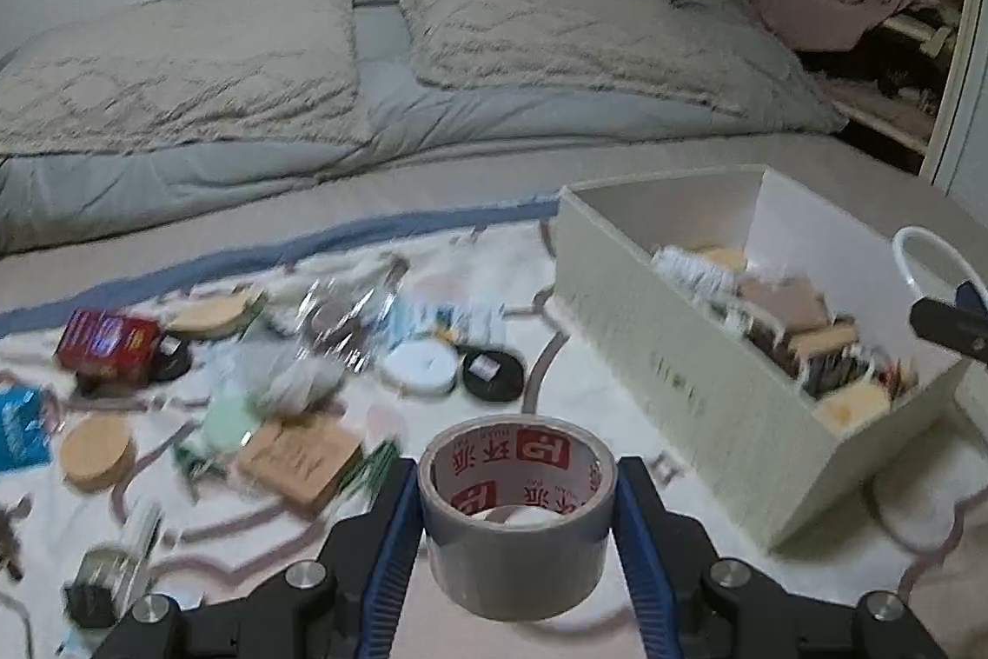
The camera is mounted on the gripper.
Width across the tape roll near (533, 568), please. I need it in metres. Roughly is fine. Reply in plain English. Edge to edge, the tape roll near (533, 568) spans 0.04 m.
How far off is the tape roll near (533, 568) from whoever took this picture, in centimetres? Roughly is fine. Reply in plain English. From where the picture was taken, the tape roll near (533, 568) is about 10 cm away.
